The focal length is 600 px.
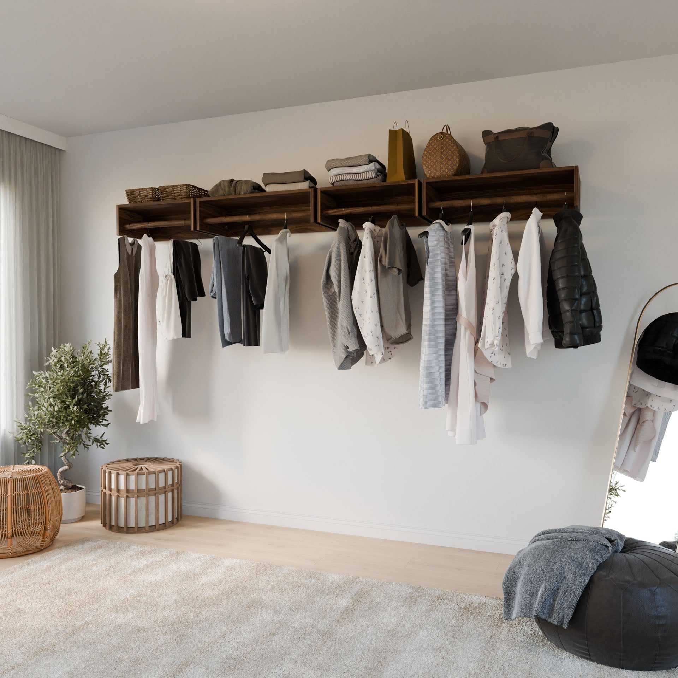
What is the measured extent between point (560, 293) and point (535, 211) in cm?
43

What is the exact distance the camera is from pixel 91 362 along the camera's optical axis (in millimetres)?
3766

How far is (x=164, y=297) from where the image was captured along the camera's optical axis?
3541 millimetres

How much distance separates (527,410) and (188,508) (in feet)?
7.24

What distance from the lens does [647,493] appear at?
280 cm

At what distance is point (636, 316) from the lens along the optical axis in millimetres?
2967

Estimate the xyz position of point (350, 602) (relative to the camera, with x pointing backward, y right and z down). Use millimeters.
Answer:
(-2568, 49, 1130)

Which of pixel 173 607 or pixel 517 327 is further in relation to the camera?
pixel 517 327

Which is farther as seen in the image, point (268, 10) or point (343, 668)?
point (268, 10)

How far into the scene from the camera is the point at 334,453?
355 cm

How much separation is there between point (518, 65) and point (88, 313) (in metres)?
3.10

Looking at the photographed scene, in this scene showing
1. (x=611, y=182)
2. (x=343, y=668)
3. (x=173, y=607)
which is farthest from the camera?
(x=611, y=182)

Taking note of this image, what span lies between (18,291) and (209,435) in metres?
1.57

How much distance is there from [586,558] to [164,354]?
2.78m

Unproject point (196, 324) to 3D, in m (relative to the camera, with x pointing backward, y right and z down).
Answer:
(-3.84, -0.91, -0.09)

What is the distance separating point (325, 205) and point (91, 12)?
136 centimetres

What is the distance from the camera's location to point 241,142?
3.73 meters

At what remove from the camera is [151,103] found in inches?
141

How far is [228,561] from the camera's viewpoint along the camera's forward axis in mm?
3043

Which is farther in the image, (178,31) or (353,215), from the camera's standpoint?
(353,215)

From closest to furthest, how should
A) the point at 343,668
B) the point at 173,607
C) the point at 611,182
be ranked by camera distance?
1. the point at 343,668
2. the point at 173,607
3. the point at 611,182

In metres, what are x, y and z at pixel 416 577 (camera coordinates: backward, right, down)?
(-2.87, 0.37, 1.14)

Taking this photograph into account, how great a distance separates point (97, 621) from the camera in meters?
2.38
